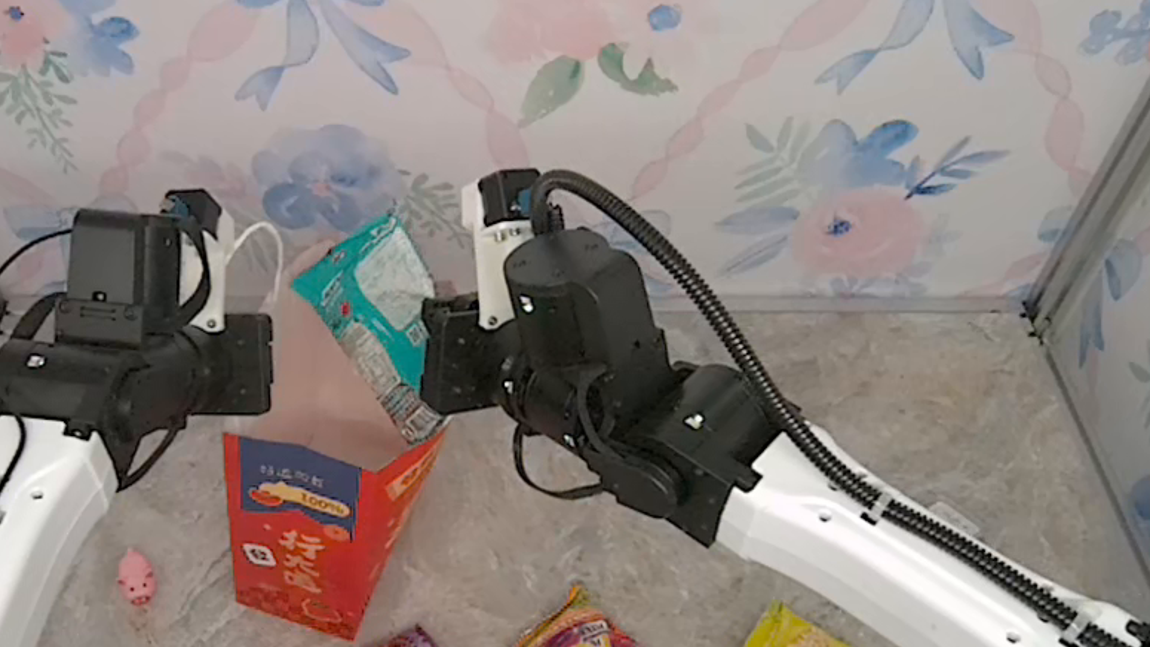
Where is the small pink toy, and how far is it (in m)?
(134, 577), 0.988 m
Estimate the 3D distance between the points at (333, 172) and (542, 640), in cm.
52.4
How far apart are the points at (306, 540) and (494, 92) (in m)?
0.491
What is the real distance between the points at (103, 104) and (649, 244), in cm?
73.8
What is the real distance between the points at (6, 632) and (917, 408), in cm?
95.6
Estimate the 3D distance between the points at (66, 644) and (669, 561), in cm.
54.6
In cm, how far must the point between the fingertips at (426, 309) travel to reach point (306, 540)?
21.1
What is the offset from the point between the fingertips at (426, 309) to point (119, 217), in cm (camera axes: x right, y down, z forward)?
-16.2, -3.3, -16.4
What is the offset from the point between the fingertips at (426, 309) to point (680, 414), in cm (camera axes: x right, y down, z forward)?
13.3, 7.4, -20.5
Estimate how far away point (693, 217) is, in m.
1.187
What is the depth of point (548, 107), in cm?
108.6
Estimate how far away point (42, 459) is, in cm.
52.5
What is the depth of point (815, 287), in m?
1.268
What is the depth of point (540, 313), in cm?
56.8
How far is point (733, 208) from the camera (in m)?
1.180
